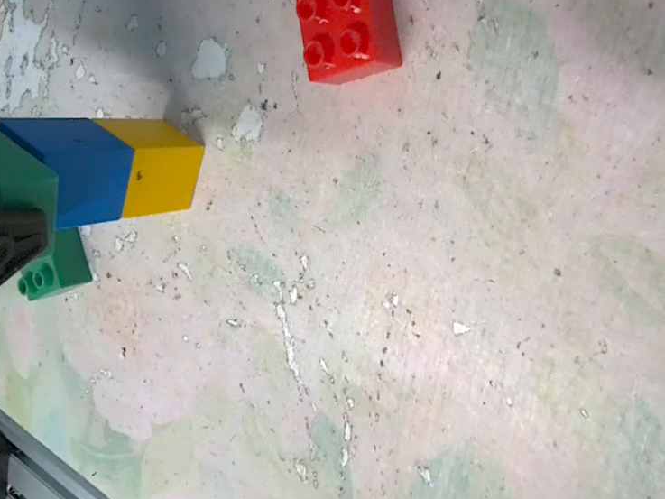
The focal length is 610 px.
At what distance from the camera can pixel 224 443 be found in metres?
0.32

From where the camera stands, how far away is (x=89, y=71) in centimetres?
34.0

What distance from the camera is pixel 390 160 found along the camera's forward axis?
0.795 ft

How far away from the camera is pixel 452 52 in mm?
220

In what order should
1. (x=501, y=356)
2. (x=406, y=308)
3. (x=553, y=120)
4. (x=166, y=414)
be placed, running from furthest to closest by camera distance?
(x=166, y=414) → (x=406, y=308) → (x=501, y=356) → (x=553, y=120)

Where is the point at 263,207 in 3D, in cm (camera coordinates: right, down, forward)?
(-2.9, -1.8, 28.3)

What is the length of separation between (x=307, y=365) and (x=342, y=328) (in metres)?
0.03

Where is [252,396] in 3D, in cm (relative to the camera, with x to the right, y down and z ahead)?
(-3.6, 6.5, 30.6)

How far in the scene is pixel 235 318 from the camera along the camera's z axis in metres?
0.30

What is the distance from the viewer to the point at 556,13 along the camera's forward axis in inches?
7.73

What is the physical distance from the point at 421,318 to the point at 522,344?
4.2 cm

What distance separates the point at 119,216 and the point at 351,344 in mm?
114

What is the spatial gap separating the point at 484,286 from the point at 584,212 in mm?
46

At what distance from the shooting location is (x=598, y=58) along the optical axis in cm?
19.1

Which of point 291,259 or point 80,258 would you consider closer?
point 291,259

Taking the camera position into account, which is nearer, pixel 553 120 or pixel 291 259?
pixel 553 120

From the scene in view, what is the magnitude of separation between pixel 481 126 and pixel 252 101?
11.1 centimetres

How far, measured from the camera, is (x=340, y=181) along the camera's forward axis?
25.8 cm

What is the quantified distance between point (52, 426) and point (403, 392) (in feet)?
0.84

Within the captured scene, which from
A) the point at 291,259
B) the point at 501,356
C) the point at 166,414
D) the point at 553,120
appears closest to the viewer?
the point at 553,120

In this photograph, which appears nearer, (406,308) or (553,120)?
(553,120)

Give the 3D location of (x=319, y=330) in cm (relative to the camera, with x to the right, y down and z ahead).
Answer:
(-0.3, 3.3, 27.6)

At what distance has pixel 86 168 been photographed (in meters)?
0.26
